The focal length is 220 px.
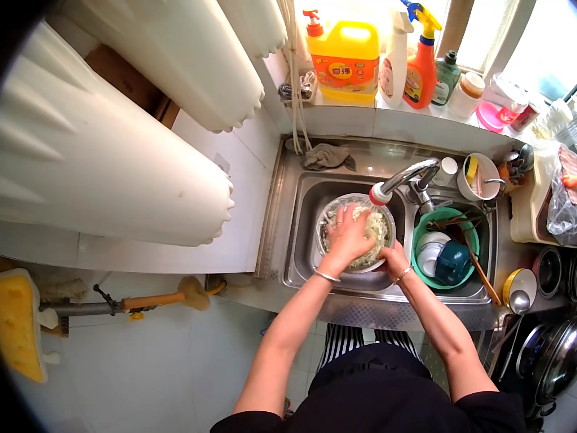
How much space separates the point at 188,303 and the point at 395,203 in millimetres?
659

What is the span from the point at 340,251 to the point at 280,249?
286 mm

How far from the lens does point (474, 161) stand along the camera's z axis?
0.456m

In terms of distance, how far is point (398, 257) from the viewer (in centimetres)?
43.3

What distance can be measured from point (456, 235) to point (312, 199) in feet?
1.742

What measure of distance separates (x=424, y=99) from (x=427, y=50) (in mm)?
141

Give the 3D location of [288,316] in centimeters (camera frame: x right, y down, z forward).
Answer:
(-0.2, 17.4, 35.9)

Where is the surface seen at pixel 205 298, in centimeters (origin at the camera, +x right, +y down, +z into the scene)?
(-20.7, 19.7, 48.7)

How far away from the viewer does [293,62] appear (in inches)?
15.62

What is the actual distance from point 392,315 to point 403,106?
1.877 feet

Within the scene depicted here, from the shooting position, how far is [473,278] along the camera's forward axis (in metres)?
0.547

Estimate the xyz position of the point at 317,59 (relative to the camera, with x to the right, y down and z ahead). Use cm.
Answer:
(5.2, -33.6, 38.4)

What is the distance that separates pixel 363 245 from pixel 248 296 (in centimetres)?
50.1

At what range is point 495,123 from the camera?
356 mm

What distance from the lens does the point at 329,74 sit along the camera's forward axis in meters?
0.422

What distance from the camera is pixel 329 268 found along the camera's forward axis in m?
0.403

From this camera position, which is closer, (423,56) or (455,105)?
(423,56)

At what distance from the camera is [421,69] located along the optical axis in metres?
0.327

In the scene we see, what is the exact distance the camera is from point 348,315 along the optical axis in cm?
57.2
